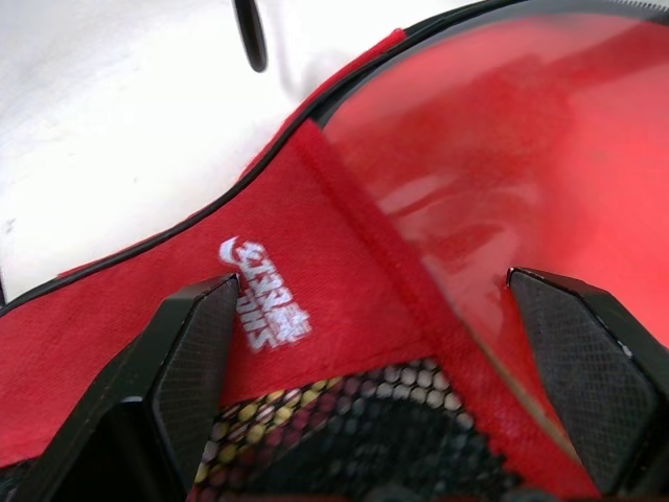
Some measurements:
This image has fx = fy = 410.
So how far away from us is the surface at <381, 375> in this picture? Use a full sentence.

The photo places the surface at <381, 375> at a depth of 95 millimetres.

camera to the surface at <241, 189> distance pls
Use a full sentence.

In camera coordinates, the surface at <241, 189> has a depth of 121 millimetres.

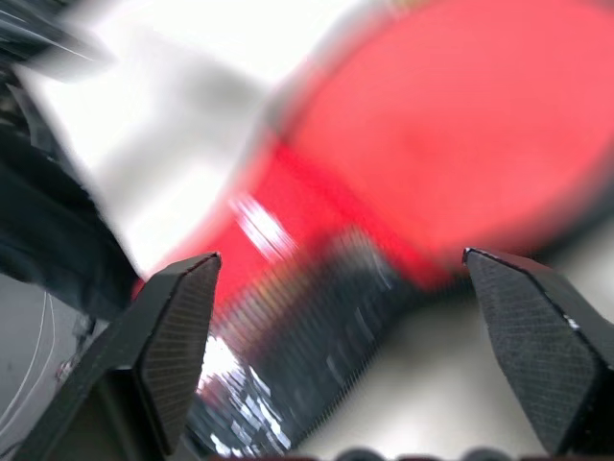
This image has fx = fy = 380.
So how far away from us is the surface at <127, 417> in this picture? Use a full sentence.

The photo places the surface at <127, 417> at a depth of 61 millimetres.

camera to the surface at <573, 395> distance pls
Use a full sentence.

In camera coordinates, the surface at <573, 395> has a depth of 62 millimetres.

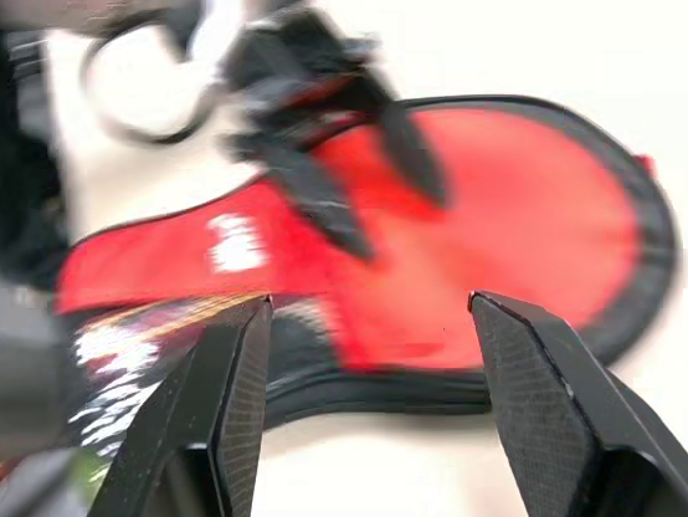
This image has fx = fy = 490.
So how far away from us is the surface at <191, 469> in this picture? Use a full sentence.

The photo places the surface at <191, 469> at a depth of 60 millimetres.

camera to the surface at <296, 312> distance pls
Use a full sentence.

In camera coordinates, the surface at <296, 312> has a depth of 212 millimetres.

